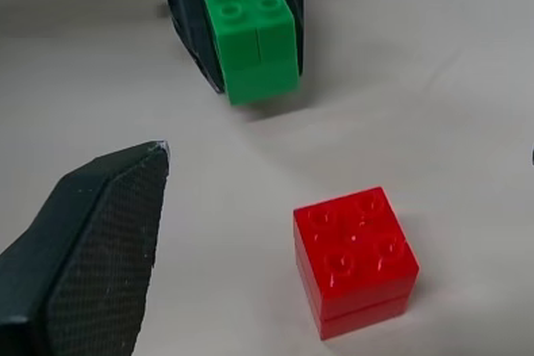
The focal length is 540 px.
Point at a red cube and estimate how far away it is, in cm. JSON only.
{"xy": [357, 265], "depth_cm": 15.9}
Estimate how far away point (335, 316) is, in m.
0.164
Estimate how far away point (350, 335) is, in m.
0.177
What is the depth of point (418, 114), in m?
0.239
